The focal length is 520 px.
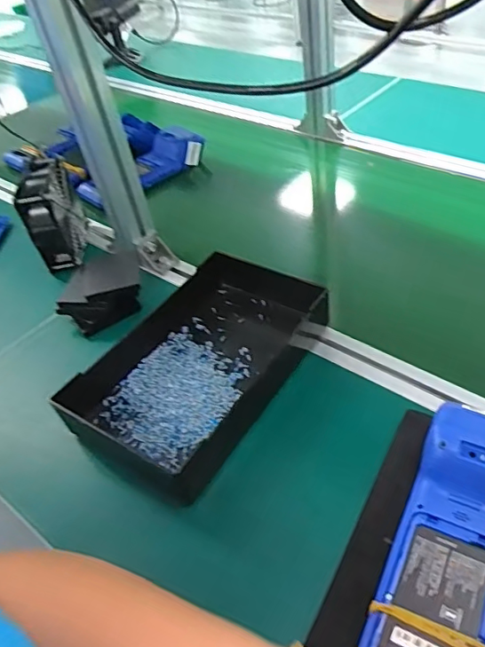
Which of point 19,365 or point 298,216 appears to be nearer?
point 19,365

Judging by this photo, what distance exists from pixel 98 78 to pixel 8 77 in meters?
1.73

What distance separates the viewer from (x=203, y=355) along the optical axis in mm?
577

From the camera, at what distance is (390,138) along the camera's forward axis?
39.80 inches

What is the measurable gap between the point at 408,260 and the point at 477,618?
3.081ft

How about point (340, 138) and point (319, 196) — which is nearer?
point (340, 138)

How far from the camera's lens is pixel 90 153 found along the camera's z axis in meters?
0.63

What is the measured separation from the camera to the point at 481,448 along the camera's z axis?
1.273 ft

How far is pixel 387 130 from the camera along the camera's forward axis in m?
1.00

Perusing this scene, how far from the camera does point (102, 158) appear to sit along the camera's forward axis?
63.7cm

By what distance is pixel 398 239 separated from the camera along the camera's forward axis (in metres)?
1.14

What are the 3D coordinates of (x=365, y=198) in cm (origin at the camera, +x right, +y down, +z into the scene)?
(26.4, -26.8, 107.3)

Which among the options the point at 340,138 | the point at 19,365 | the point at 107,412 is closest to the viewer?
the point at 107,412

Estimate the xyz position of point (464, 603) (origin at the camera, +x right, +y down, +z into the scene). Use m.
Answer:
(0.151, 0.190, 0.344)

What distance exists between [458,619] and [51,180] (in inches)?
25.90

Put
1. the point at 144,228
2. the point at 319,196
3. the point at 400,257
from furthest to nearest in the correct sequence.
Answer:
the point at 400,257 > the point at 319,196 > the point at 144,228

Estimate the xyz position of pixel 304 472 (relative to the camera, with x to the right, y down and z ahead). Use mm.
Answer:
(59, 138, 484)

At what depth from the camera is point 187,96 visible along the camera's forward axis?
1.11m

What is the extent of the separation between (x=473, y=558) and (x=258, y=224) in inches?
32.30

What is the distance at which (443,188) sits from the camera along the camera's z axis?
1080 mm

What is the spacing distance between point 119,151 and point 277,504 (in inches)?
17.19

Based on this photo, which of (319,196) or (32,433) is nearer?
(32,433)

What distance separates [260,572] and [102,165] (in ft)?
1.56
